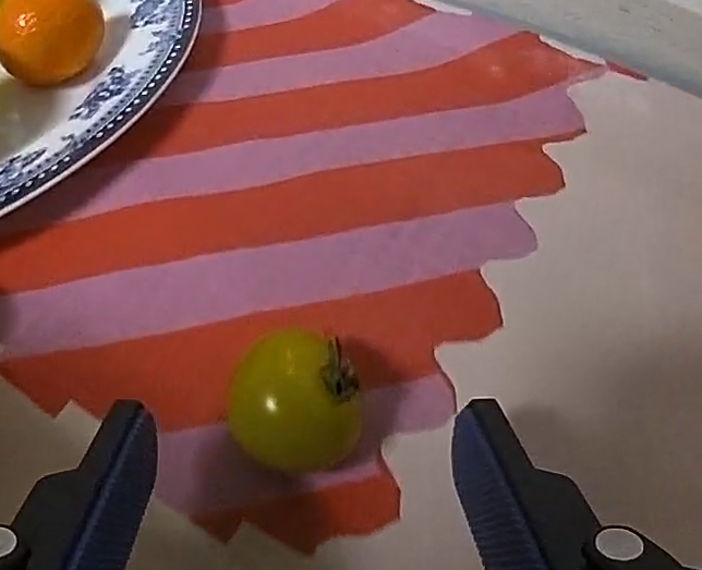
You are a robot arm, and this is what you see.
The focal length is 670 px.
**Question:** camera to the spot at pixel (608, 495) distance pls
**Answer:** 0.140m

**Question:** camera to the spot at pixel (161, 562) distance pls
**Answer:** 0.128m

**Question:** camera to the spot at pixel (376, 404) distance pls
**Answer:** 0.152m

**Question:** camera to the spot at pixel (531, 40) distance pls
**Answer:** 0.219m

